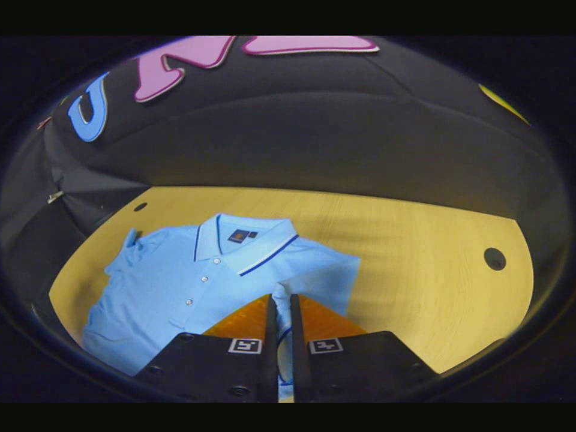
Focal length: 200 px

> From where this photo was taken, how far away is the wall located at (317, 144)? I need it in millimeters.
287
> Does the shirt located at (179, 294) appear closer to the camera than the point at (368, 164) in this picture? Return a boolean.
true
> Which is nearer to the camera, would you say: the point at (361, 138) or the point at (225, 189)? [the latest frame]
point at (361, 138)
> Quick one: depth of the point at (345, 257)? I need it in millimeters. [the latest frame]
250
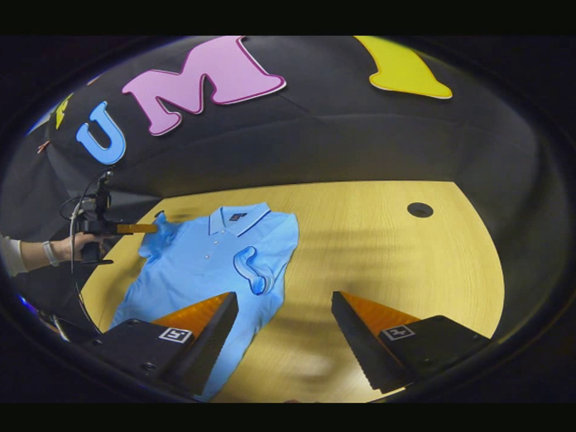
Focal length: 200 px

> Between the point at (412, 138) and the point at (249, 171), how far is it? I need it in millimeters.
456
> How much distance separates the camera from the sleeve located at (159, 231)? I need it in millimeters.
476
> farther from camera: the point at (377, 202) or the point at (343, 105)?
point at (377, 202)
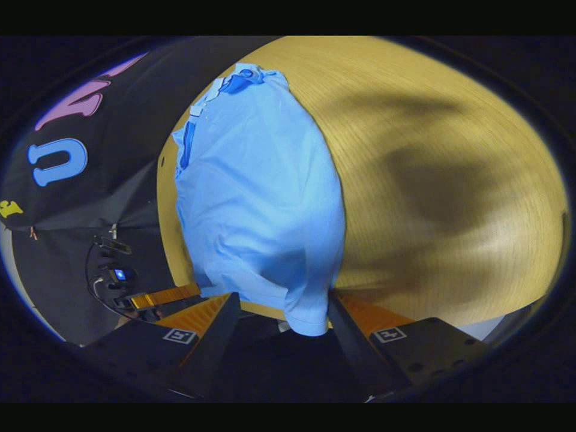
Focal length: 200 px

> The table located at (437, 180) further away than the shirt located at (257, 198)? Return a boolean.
false
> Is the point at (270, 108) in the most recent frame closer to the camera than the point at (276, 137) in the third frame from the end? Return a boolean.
true
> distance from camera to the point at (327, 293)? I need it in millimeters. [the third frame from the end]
209
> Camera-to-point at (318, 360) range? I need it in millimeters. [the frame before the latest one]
185
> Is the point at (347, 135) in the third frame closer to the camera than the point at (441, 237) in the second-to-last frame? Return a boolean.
true
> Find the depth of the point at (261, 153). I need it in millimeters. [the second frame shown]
474
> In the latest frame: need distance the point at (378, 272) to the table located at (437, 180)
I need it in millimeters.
94
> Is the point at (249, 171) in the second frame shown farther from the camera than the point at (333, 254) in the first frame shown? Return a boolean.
true
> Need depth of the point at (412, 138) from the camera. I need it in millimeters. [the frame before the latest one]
343
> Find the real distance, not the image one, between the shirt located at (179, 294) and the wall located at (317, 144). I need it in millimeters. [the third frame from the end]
340
